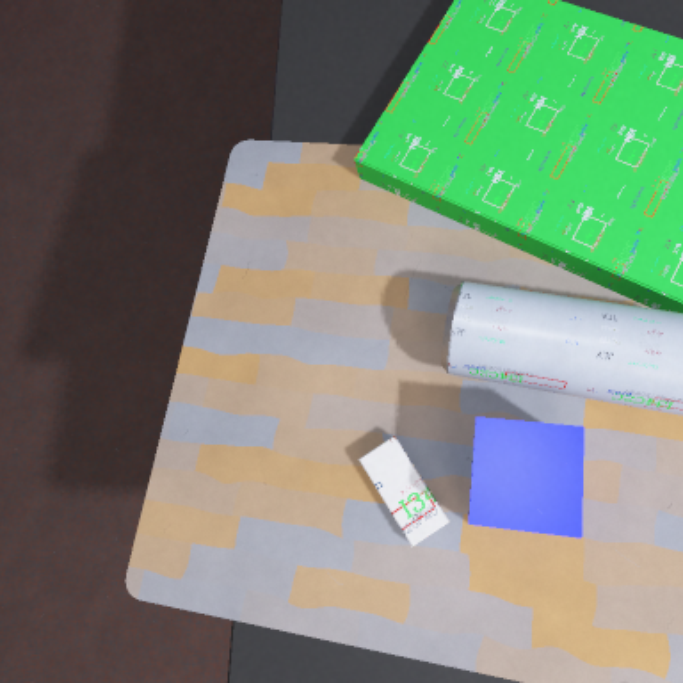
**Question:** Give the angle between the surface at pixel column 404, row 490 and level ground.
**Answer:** about 0 degrees

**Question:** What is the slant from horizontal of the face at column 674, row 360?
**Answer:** about 14 degrees

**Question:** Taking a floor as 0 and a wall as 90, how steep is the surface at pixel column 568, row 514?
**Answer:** about 0 degrees

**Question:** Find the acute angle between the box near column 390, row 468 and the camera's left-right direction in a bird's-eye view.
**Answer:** about 59 degrees

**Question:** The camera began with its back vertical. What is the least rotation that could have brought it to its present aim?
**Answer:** about 70 degrees

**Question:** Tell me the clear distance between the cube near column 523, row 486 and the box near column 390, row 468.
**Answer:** about 1.0 cm

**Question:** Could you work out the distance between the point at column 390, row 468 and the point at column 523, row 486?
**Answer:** about 7.9 cm

